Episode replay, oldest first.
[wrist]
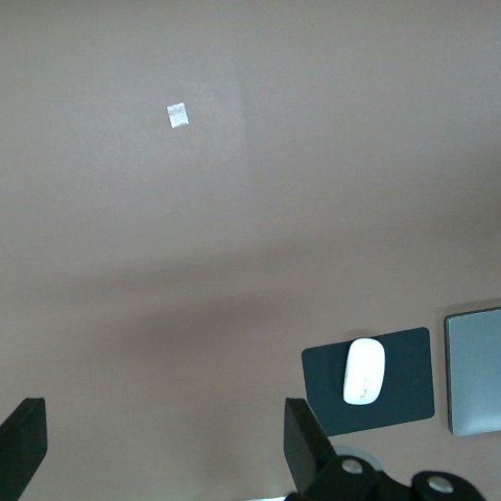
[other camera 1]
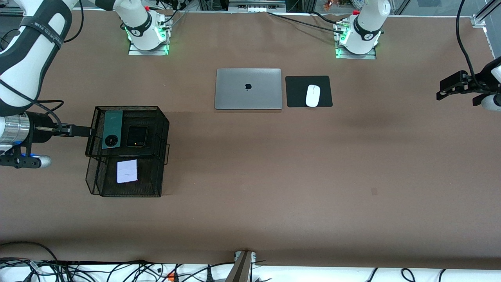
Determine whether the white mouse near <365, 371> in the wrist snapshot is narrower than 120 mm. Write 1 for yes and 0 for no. 1
